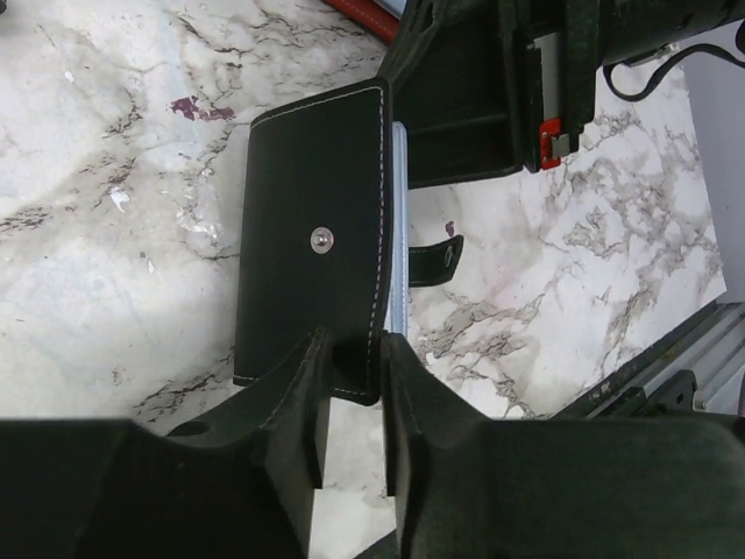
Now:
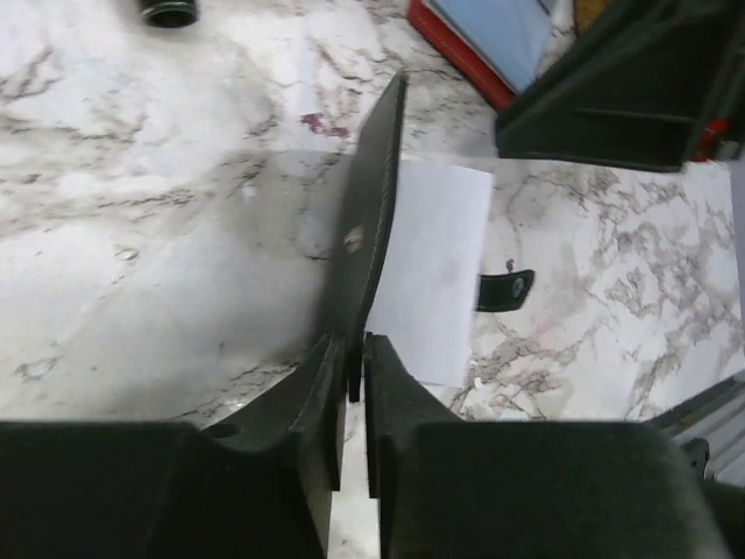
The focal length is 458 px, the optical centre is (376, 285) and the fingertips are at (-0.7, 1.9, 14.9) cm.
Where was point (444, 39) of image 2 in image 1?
out of view
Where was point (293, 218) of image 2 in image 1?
[180, 218]
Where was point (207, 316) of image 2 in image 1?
[91, 343]
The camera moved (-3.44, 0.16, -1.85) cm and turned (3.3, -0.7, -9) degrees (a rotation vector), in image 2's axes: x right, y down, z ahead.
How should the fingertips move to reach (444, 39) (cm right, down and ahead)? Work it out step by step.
Match in image 1: out of view, so can't triangulate
Estimated depth ≈ 25.2 cm
Right of the camera ≈ 3.8 cm
Down from the camera ≈ -13.7 cm
Offset = (right, down, depth) - fingertips = (3.8, -13.7, 25.2) - (-0.7, 1.9, 14.9) = (4.5, -15.6, 10.3) cm
Would closing now pinch that exact spot? no
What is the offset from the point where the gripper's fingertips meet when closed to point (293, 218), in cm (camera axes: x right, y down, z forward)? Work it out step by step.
Match in image 1: (180, 218)
Lens distortion: small
Corrected for the turn = (180, 218) rotated by (-3.3, 0.7, 9) degrees = (199, 216)
Parallax in x = 199 - 293 = -94 px
Pixels from centre = 199 - 376 = -177 px
Depth = (focal length * move right - pixels from centre * move ahead) / parallax = (458 * (-3.44) - (-177) * (-1.85)) / (-94) = (-1575.52 - 327.45) / (-94) = -1902.97 / (-94) = 20.2 cm
Right of the camera = (x - centre x) * depth / focal length = (293 - 376) * 20.2 / 458 = -3.7 cm
Down from the camera = (y - centre y) * depth / focal length = (218 - 285) * 20.2 / 458 = -3.0 cm
Offset = (right, down, depth) - fingertips = (-3.7, -3.0, 20.2) - (-0.7, 1.9, 14.9) = (-3.0, -4.9, 5.3) cm
Would closing now pinch that exact spot? no
